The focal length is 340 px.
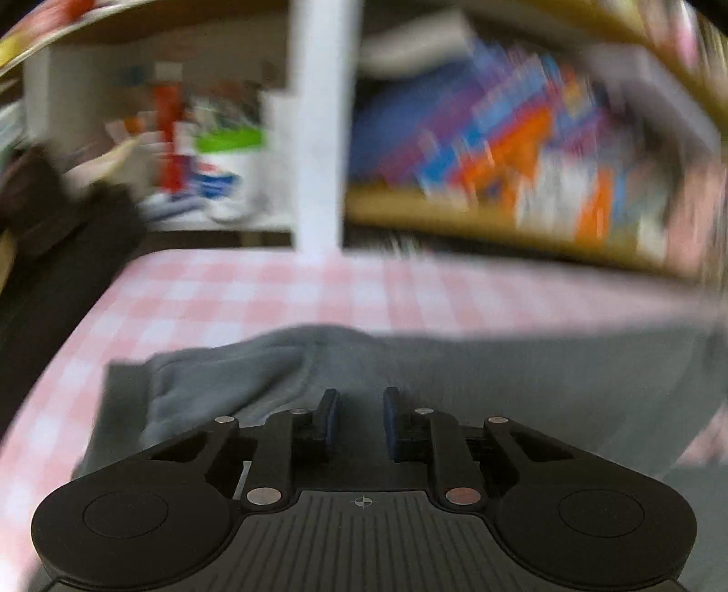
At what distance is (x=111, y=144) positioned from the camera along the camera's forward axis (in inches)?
14.27

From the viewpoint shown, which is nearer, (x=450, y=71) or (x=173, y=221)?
(x=450, y=71)

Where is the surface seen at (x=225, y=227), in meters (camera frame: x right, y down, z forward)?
(-0.162, -0.102, 0.361)

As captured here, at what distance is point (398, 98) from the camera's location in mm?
312

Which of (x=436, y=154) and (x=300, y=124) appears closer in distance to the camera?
(x=300, y=124)

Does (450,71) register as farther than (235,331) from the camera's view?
Yes

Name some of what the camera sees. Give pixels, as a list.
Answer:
- grey sweatshirt (410, 369)

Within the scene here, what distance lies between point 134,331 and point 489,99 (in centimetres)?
41.2

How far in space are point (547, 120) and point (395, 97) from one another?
0.18m

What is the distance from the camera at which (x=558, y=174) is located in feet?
1.01

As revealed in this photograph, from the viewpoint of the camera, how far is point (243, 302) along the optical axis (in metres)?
0.25

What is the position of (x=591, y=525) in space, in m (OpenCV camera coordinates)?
(0.041, 0.038, 0.043)

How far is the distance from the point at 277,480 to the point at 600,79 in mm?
464

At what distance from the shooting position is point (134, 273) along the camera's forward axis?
268mm

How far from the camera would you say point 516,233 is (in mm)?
340

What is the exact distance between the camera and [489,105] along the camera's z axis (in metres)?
0.31

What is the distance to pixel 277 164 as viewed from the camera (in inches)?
13.12

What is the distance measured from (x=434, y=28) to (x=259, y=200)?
0.27 meters
